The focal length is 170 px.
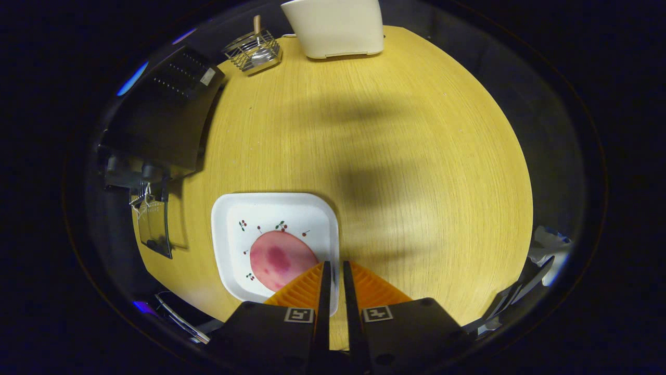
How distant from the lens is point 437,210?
147mm

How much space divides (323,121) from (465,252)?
23.1 cm

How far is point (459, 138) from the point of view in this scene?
5.70 inches

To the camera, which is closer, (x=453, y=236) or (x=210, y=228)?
(x=453, y=236)

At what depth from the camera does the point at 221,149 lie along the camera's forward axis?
0.611ft

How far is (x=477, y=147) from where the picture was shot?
0.140m

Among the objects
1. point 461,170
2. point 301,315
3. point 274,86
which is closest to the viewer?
point 301,315

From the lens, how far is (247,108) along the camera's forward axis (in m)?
0.184

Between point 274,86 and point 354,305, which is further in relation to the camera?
point 274,86

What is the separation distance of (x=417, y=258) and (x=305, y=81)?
27.9cm

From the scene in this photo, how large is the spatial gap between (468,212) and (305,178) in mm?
176

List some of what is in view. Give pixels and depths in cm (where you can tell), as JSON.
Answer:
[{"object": "cream appliance", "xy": [335, 26]}, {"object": "wire rack", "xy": [255, 51]}, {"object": "round pink food slice", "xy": [278, 259], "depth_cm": 16.1}, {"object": "black toaster oven", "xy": [166, 114]}, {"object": "white square plate", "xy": [270, 213], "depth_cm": 17.0}]

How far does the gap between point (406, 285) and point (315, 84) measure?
11.69 inches

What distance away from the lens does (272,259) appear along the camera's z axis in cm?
16.2

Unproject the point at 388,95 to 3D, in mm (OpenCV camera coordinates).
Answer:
(59, -131, 160)

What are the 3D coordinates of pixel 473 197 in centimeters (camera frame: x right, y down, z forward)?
(14.5, 0.3, 14.0)

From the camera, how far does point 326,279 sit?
0.362ft

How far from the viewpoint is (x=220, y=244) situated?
0.171 m
